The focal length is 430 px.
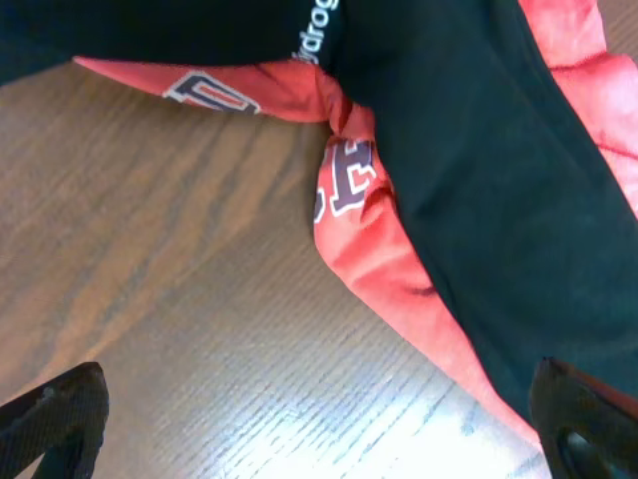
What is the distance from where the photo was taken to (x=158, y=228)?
0.806 ft

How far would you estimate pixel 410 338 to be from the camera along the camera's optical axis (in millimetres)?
249

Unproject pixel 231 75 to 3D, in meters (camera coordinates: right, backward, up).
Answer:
(-0.047, -0.231, 0.088)

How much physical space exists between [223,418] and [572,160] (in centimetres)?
24.1

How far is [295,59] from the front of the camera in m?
0.23

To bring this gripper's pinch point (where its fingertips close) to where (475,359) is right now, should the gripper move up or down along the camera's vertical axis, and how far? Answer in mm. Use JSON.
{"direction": "down", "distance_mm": 33}

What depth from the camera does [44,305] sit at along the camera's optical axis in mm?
242

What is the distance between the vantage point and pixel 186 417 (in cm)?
24.6

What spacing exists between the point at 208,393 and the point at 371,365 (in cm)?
9.6

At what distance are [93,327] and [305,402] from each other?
5.05 inches

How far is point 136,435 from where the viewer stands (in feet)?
0.80

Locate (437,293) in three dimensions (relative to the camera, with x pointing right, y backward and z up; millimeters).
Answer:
(67, -244, -30)

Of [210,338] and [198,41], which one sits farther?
[210,338]

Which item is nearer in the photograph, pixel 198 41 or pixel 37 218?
pixel 198 41

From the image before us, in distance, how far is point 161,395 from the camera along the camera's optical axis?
246mm

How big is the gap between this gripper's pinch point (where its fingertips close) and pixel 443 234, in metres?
0.15

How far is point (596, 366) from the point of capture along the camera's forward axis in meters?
0.23

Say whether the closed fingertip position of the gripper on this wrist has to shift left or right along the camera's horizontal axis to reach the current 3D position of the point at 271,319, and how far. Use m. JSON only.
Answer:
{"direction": "left", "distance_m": 0.026}

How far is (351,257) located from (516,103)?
0.12m

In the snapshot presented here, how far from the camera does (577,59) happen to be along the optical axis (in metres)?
0.25

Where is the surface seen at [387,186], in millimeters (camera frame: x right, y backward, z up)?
(37, -234, 28)

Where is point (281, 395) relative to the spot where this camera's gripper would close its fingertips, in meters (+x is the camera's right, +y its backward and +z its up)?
(-0.021, -0.154, -0.056)

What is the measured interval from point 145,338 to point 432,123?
19.6 cm

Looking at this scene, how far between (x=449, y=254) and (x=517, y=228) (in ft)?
0.13

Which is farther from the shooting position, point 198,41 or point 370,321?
point 370,321
